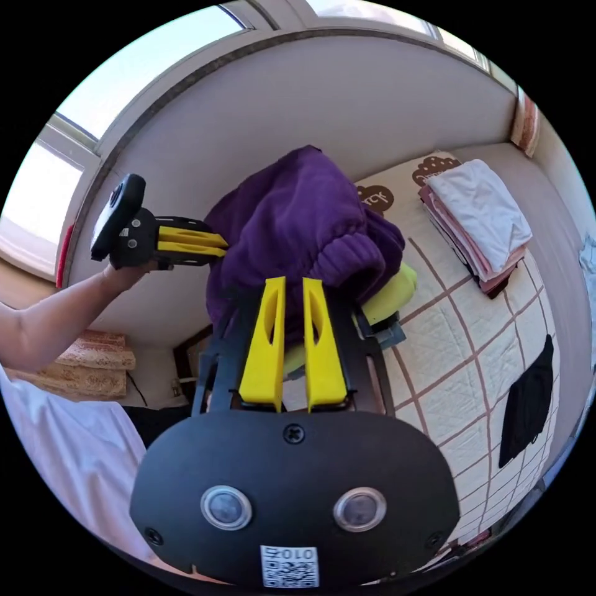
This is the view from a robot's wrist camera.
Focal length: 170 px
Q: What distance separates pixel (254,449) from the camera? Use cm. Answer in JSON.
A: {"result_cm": 4.2}
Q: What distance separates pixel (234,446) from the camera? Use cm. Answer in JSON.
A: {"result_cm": 4.1}
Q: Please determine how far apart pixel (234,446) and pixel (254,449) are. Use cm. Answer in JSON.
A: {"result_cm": 0.6}
